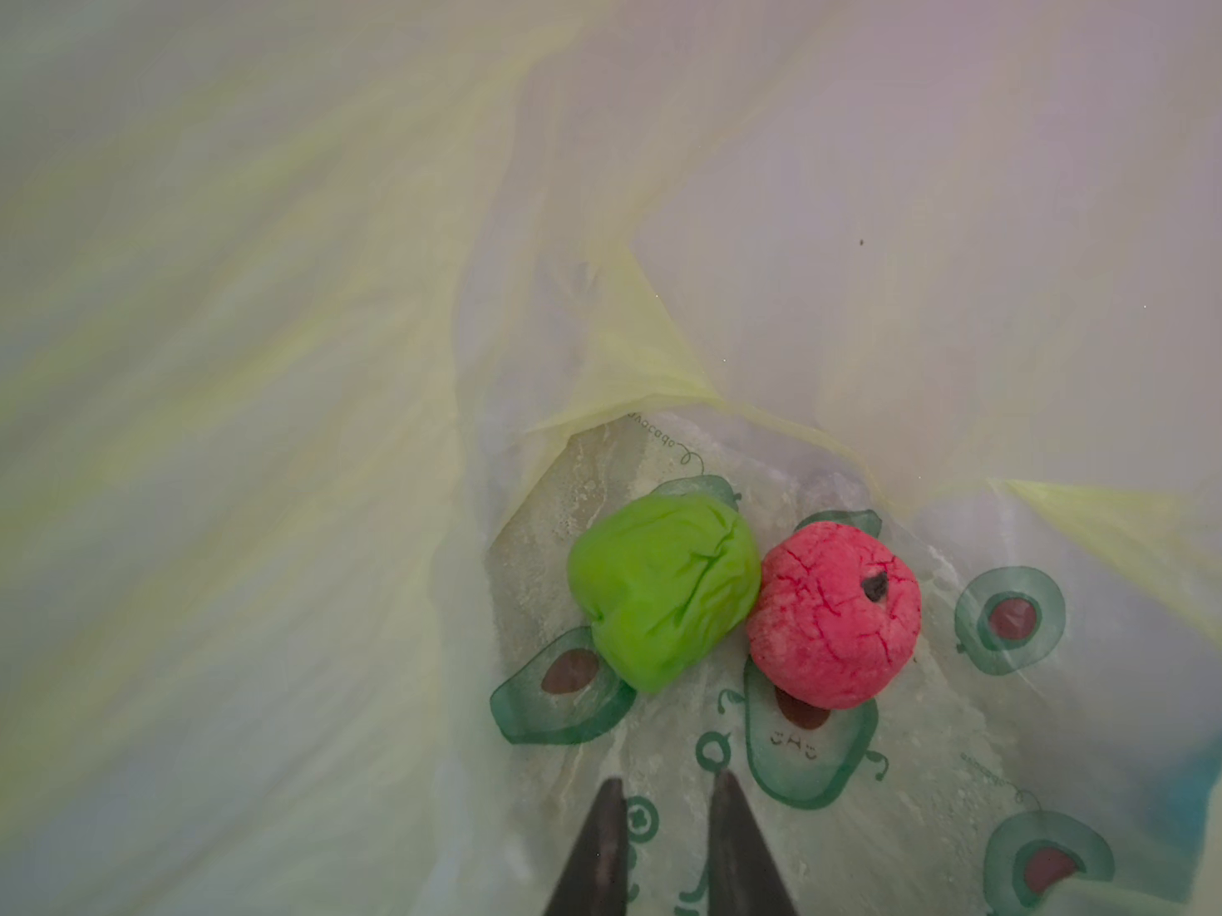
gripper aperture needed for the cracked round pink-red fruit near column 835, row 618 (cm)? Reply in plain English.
The real width of the cracked round pink-red fruit near column 835, row 618 is roughly 6.1 cm.
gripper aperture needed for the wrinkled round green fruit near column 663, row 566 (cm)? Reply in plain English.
The real width of the wrinkled round green fruit near column 663, row 566 is roughly 7.0 cm.
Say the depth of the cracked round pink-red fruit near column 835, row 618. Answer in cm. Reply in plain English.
Looking through the camera, the cracked round pink-red fruit near column 835, row 618 is about 21.0 cm away.
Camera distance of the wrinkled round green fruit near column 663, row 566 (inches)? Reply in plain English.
The z-distance from the camera to the wrinkled round green fruit near column 663, row 566 is 8.0 in.
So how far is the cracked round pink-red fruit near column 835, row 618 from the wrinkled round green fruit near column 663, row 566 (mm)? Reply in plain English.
The distance separating the cracked round pink-red fruit near column 835, row 618 and the wrinkled round green fruit near column 663, row 566 is roughly 67 mm.
